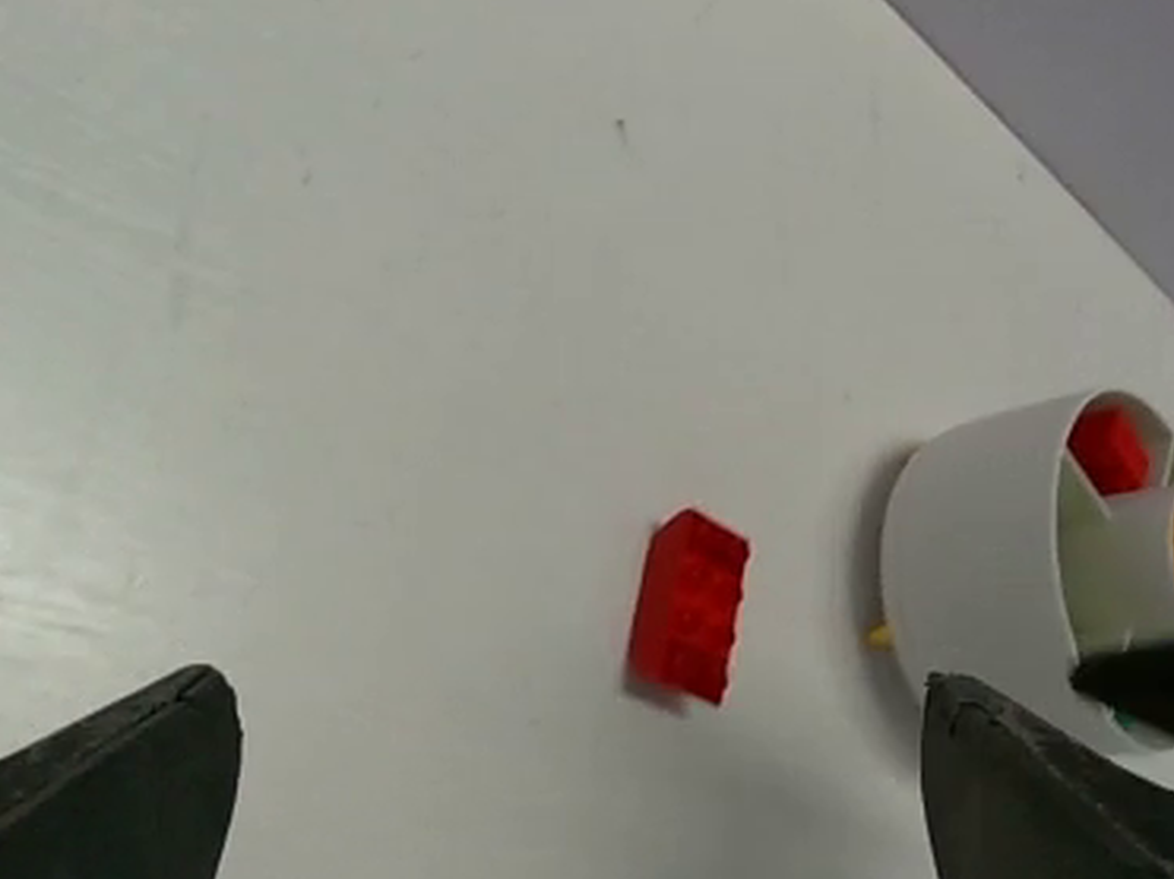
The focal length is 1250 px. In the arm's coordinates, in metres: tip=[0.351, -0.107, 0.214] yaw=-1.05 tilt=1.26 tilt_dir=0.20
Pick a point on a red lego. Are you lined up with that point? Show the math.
Red lego: pixel (688, 605)
Spot straight below the gripper: (2, 779)
Error right in the image ≈ 0.206 m
Error up in the image ≈ 0.068 m
Image right, in the arm's axes = (cos(yaw), sin(yaw)) = (cos(-1.05), sin(-1.05)) = (0.498, -0.867)
Image up, in the arm's axes = (-sin(yaw), cos(yaw)) = (0.867, 0.498)
Move = error right · image right + error up · image up = 0.206 · (0.498, -0.867) + 0.068 · (0.867, 0.498) = (0.162, -0.145) m
Goal = tip + move = (0.351, -0.107) + (0.162, -0.145) = (0.513, -0.252) m
Distance to move = √(0.162² + (-0.145)²) = 0.217 m
Lined up (within 0.02 m)? 0.217 ≥ 0.02, so no
